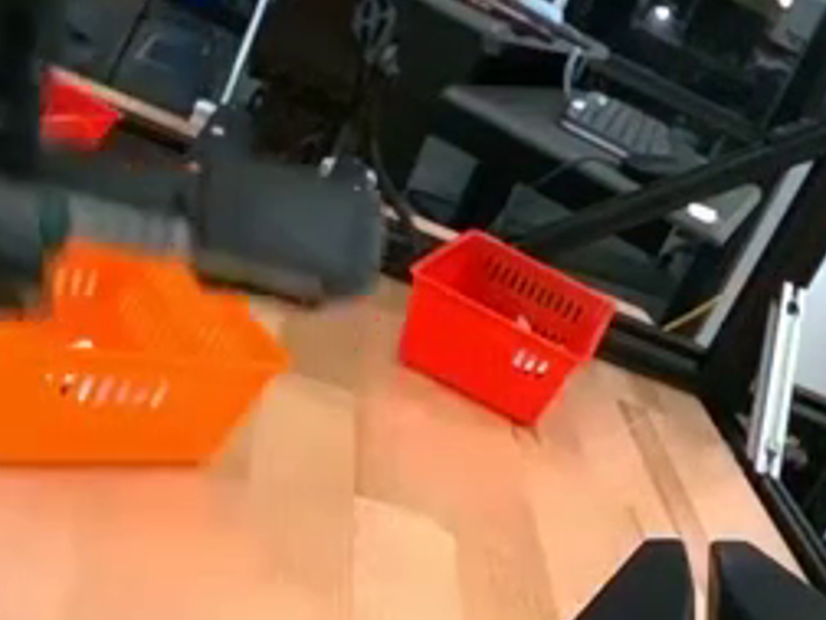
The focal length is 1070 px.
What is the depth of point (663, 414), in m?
0.79
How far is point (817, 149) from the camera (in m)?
0.73
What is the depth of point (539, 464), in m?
0.61
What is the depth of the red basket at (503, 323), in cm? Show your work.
Real span ~ 10.7 cm
Opposite edges: (414, 281), (576, 367)
Span in the image = sqrt((576 - 414)**2 + (367 - 281)**2) = 183 px
Distance from the camera = focal length * real span / span in the image = 1070 * 10.7 / 183 = 62.6 cm
